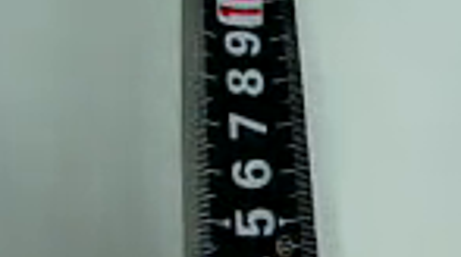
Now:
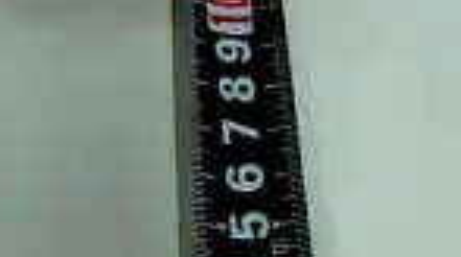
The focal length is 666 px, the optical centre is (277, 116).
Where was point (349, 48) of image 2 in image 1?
out of view
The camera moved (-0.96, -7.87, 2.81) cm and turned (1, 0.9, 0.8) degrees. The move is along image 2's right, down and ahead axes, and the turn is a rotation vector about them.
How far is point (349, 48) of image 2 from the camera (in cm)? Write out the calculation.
In image 1: out of view, so can't triangulate
Depth by eye ≈ 15.9 cm
